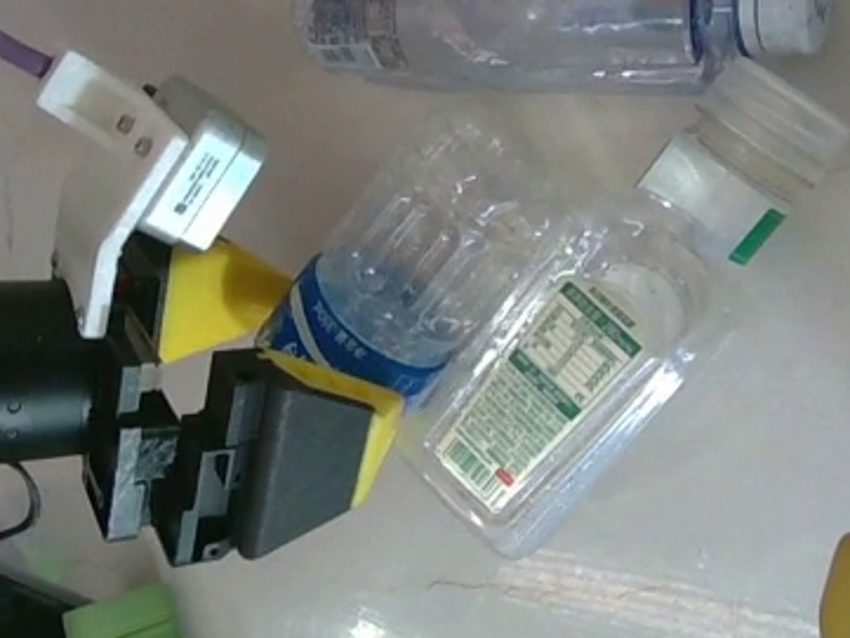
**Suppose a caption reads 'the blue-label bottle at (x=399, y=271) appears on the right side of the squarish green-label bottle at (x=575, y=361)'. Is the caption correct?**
no

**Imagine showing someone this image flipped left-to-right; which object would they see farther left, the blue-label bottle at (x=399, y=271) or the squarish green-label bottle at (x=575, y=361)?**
the squarish green-label bottle

